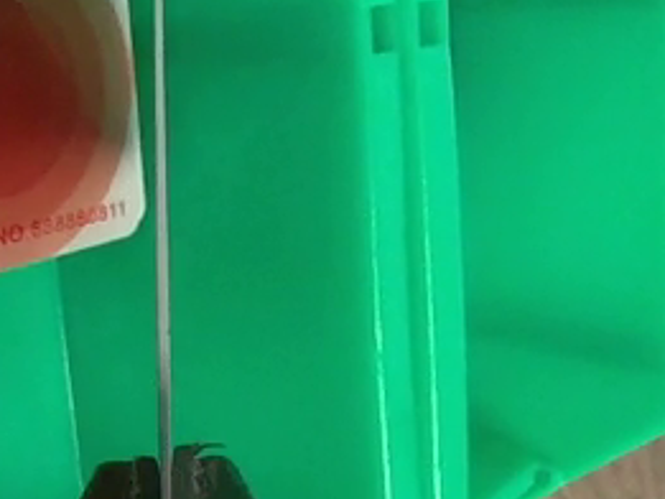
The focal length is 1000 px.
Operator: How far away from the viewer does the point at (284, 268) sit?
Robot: 161 millimetres.
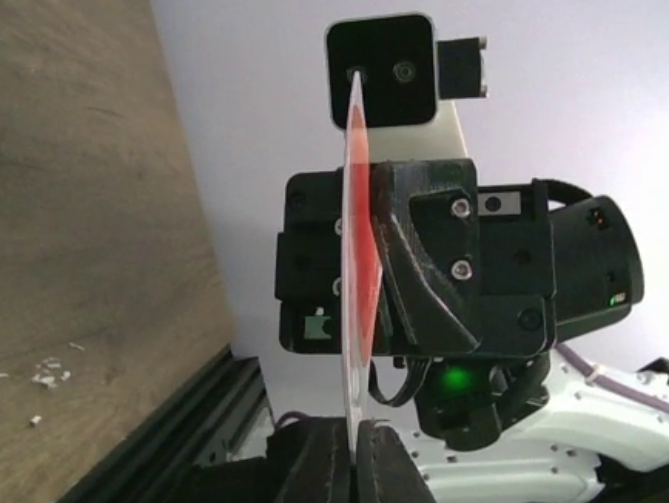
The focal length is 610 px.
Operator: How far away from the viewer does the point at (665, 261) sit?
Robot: 747 millimetres.
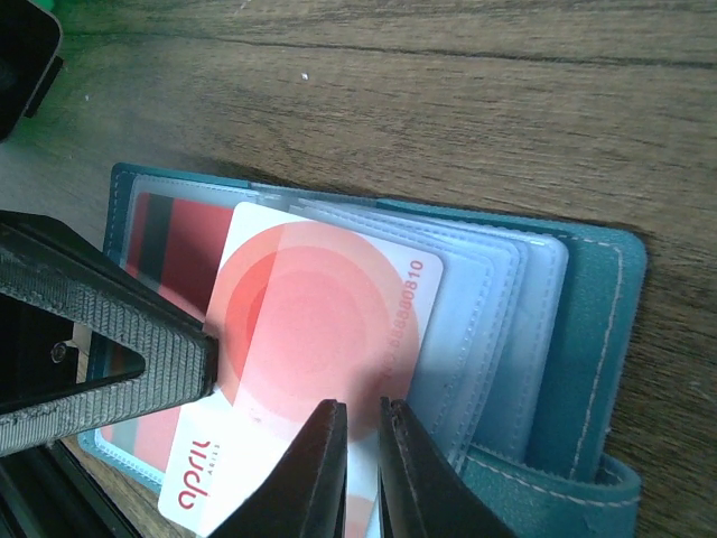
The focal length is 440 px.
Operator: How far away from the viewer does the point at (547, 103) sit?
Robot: 92 millimetres.
